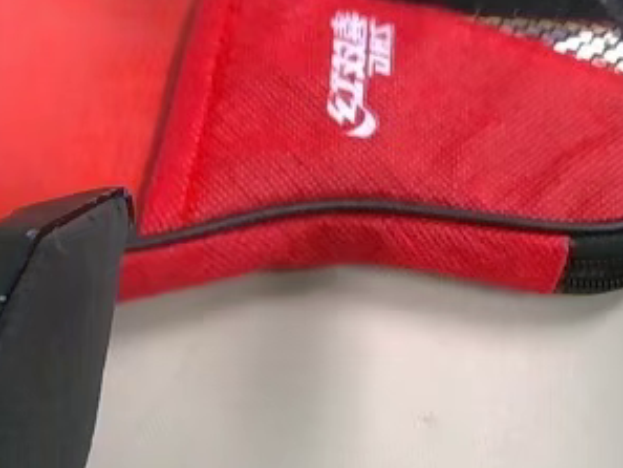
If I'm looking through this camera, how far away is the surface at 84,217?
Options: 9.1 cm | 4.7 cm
9.1 cm
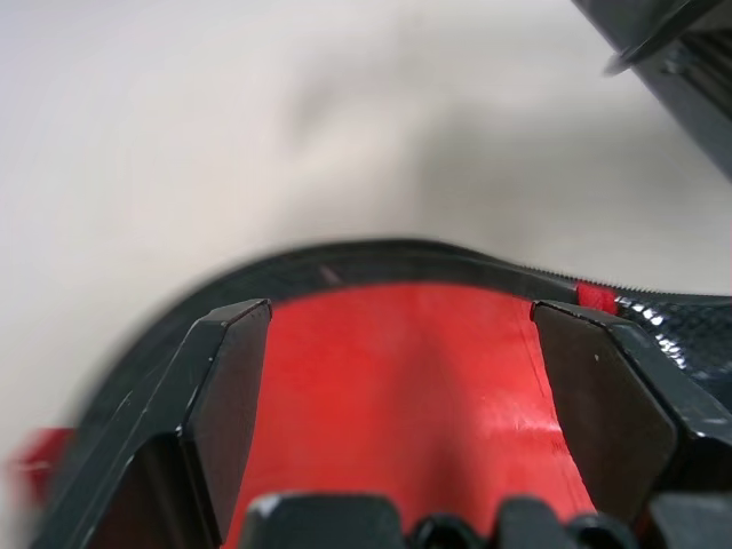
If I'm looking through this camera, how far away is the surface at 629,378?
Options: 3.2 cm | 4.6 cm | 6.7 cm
6.7 cm
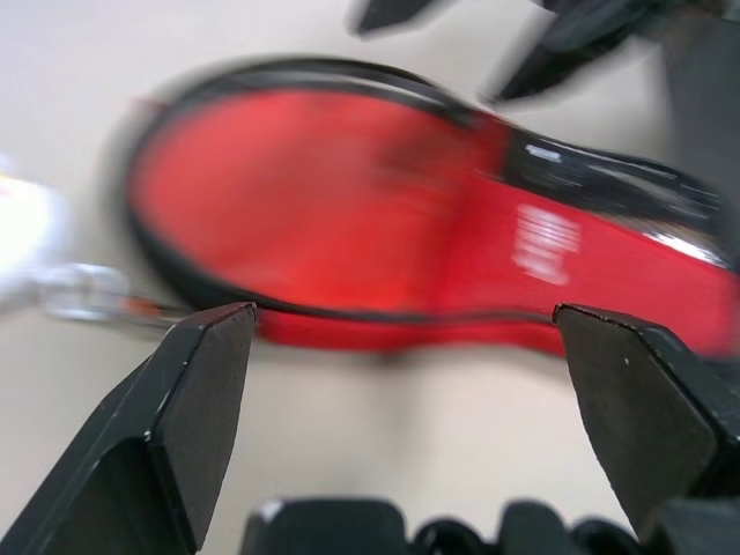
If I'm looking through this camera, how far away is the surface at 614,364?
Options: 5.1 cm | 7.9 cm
7.9 cm
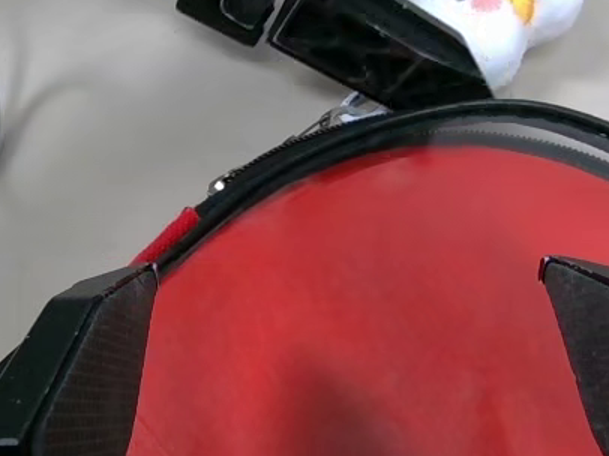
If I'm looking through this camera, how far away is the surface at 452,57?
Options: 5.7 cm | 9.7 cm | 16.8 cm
16.8 cm
